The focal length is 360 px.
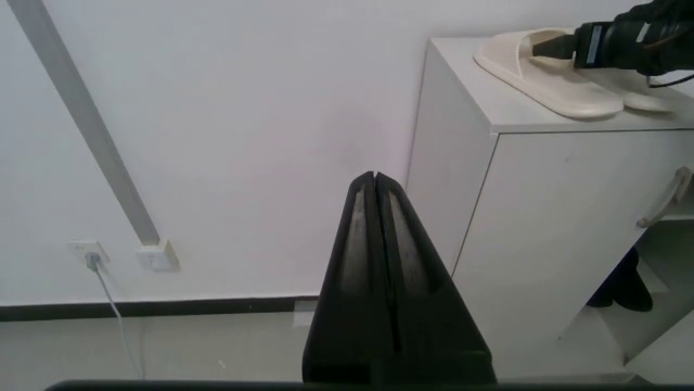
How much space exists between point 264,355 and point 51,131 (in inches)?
22.34

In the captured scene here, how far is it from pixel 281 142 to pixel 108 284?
52.0cm

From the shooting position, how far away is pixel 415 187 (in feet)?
1.805

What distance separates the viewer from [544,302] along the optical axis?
461 mm

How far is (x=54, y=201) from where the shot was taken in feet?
1.940

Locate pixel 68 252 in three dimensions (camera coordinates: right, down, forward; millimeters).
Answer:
(-536, 103, 671)

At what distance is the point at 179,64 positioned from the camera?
0.463 metres

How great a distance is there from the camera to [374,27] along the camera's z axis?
0.453 m

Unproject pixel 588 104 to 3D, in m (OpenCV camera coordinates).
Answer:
(0.188, -0.073, 0.270)

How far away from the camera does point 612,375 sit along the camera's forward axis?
2.142 feet

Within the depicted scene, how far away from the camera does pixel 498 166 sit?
0.297 m

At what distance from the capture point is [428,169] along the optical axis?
0.470 meters

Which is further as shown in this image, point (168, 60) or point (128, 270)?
point (128, 270)

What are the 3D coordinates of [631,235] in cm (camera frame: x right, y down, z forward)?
(31.2, 4.0, 37.9)

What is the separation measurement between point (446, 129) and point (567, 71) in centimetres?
12.5

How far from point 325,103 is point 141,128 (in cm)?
27.6

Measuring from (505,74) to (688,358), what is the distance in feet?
1.968

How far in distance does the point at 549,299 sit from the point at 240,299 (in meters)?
0.609

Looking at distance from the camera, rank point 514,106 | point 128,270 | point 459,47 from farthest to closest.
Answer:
point 128,270 > point 459,47 > point 514,106

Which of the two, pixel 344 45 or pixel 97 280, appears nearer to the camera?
pixel 344 45

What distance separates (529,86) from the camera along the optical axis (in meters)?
0.299

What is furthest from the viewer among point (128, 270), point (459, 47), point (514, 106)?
point (128, 270)

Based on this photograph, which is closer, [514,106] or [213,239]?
[514,106]
